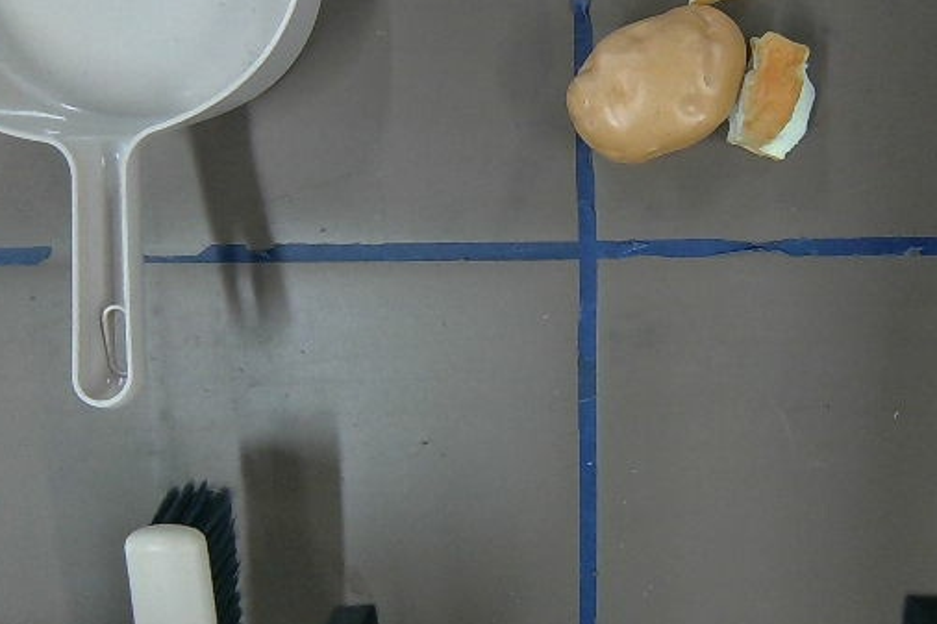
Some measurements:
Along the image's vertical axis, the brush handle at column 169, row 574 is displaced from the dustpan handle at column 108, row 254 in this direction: down.
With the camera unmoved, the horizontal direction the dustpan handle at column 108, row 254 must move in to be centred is right.
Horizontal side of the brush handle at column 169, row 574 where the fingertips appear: right
